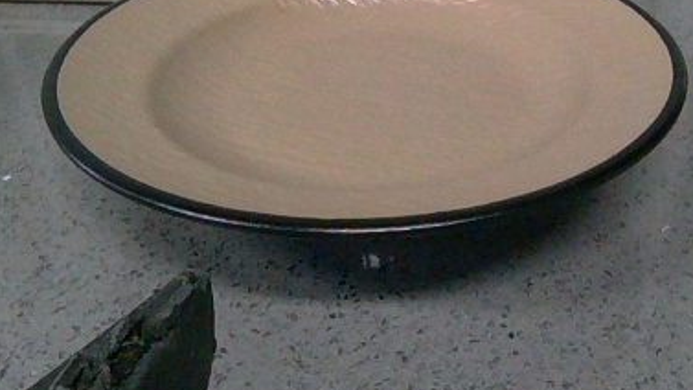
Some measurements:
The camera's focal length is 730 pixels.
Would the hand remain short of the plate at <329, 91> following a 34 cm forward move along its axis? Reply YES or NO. NO
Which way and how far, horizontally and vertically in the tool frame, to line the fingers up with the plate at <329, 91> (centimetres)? left by 5.2 cm and down by 6.9 cm
